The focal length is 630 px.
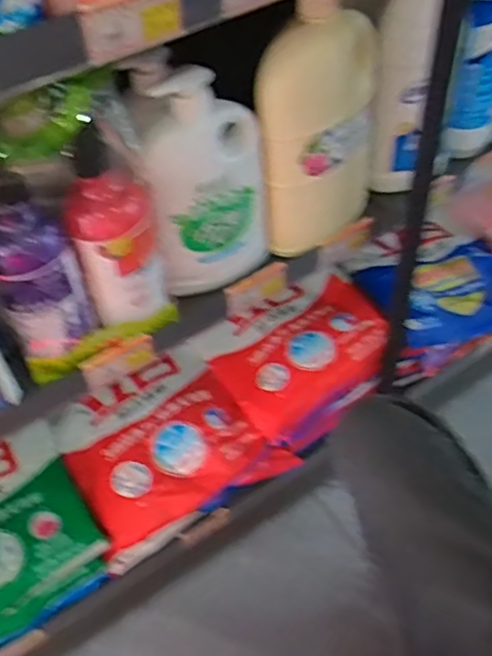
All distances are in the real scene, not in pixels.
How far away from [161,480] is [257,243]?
366mm

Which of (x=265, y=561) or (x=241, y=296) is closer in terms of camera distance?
(x=241, y=296)

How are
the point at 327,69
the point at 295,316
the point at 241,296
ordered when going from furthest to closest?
1. the point at 295,316
2. the point at 241,296
3. the point at 327,69

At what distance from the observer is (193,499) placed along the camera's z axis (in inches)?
34.05

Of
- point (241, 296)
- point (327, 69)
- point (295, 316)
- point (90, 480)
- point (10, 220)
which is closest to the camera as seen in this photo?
point (10, 220)

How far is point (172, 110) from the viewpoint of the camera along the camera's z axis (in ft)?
1.85

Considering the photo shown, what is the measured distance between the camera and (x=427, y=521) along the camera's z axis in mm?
594

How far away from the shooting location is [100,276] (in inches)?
22.82

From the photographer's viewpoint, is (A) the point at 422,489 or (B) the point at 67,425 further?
(B) the point at 67,425

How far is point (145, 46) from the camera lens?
0.44m

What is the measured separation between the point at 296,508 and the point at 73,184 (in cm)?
71.8

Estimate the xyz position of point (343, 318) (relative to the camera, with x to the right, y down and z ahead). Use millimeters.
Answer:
(143, -14, 938)

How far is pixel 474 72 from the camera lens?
2.362 ft

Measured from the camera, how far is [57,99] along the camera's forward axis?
472 mm

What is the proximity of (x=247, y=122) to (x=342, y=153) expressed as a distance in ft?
0.36

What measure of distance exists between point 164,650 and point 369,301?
1.937 feet

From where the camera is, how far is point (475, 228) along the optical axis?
103.6cm

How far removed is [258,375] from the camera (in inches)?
36.16

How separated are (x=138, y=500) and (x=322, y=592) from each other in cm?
35.4

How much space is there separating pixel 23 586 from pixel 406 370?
60.5 cm

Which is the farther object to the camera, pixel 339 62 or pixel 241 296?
pixel 241 296

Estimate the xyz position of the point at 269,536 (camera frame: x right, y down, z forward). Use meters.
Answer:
(0.037, 0.341, 1.051)

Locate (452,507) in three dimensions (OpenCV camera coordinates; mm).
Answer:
(190, 165, 598)
